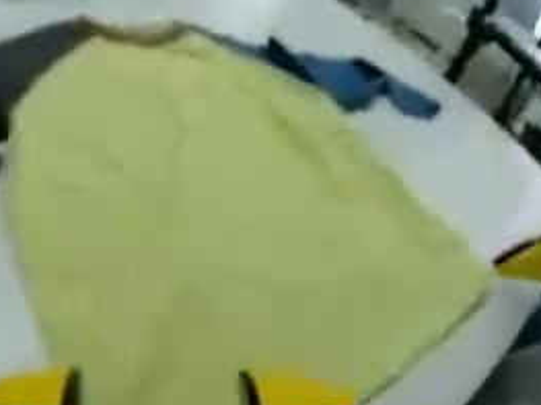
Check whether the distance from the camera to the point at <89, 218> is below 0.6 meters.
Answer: yes
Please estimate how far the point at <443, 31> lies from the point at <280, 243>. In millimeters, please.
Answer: 4704 millimeters
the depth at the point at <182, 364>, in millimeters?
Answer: 194 millimeters
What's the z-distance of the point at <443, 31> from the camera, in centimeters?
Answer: 418.7 centimeters
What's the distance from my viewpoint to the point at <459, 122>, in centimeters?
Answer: 62.5 centimeters
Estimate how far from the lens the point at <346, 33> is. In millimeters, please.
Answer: 731 millimeters
